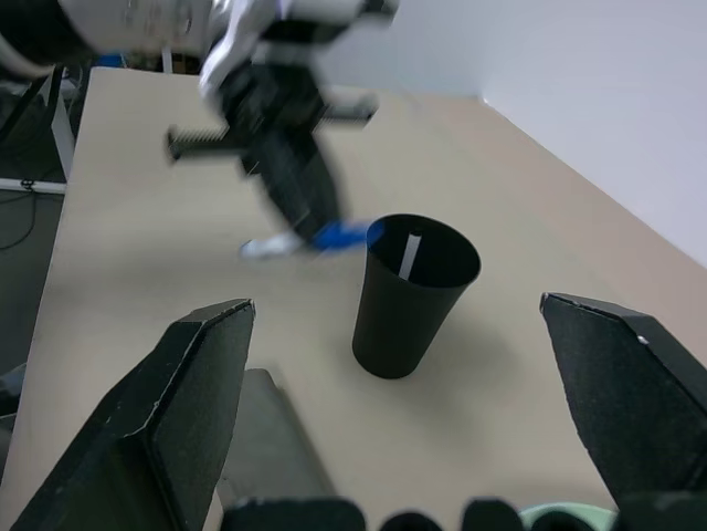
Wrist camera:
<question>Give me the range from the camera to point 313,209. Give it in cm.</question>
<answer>20.1 cm</answer>
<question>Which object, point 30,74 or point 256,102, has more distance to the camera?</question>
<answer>point 30,74</answer>
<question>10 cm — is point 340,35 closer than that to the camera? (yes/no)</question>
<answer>no</answer>
